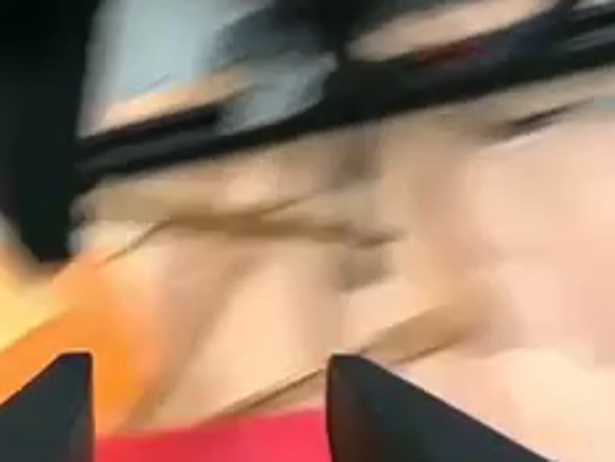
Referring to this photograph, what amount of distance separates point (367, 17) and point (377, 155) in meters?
0.106

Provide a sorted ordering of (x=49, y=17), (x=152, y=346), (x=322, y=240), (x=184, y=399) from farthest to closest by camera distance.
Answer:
(x=322, y=240) > (x=152, y=346) > (x=184, y=399) > (x=49, y=17)

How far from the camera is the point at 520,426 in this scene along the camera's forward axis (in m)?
0.407

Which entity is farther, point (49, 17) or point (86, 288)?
point (86, 288)

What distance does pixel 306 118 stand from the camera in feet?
2.257

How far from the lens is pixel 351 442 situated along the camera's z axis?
96 mm

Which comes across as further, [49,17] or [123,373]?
[123,373]

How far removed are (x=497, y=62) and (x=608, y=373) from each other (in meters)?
0.308

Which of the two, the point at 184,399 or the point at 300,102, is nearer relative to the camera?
the point at 184,399

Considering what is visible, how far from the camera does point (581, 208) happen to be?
0.535 metres

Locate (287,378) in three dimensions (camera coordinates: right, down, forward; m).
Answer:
(-0.012, 0.078, 0.463)

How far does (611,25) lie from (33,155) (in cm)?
56.9

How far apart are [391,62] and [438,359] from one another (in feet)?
1.059

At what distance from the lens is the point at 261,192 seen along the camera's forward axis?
63.6cm

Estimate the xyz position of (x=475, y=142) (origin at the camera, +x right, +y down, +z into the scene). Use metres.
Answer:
(0.111, -0.061, 0.625)

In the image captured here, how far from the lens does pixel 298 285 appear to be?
53.1 cm

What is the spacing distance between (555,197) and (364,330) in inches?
5.95

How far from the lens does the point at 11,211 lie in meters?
0.201

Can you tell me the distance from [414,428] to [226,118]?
64.2 cm

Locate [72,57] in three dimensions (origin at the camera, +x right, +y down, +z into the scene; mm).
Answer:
(-61, -45, 217)

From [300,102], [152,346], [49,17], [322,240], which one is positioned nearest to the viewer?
[49,17]

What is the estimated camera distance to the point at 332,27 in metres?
0.657

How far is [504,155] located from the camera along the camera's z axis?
1.975 feet
